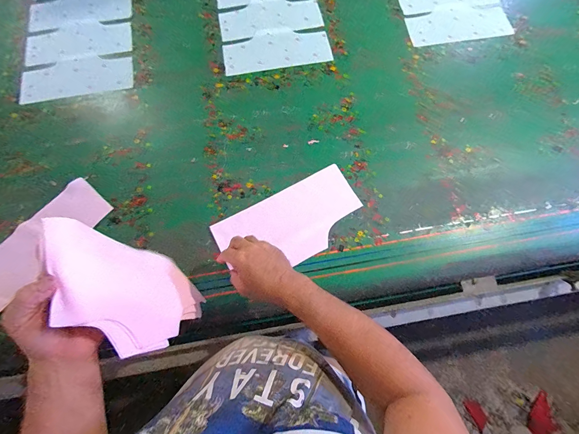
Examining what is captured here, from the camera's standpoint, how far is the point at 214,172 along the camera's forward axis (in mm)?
679

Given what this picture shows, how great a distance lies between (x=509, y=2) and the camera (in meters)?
0.829

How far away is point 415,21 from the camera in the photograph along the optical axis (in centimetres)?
80.0

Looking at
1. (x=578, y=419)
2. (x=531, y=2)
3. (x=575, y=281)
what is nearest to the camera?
(x=575, y=281)

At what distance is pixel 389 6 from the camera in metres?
0.814

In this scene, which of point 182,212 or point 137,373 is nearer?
point 137,373

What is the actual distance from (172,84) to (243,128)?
8.99 inches

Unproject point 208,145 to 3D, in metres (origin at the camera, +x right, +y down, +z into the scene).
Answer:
(-0.196, -0.174, 0.699)

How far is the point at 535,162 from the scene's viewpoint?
679mm

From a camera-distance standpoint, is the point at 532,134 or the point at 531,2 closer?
the point at 532,134

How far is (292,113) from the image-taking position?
724 millimetres

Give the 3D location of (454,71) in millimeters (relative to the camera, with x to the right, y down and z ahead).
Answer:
(436, -383, 763)

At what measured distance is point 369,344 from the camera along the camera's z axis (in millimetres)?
392

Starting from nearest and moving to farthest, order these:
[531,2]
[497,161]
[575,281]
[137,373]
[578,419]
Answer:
[137,373] → [575,281] → [497,161] → [531,2] → [578,419]

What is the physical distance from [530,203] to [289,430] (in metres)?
0.709

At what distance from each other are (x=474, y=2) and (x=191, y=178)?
935mm

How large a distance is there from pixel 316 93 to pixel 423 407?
67.5 cm

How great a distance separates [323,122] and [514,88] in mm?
512

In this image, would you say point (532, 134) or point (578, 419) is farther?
point (578, 419)

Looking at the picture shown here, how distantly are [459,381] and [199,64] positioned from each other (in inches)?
67.34

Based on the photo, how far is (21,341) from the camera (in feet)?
1.013

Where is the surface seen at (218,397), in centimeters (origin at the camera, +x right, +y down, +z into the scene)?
(-8.6, 21.8, 34.9)

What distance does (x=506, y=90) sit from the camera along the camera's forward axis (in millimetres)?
746
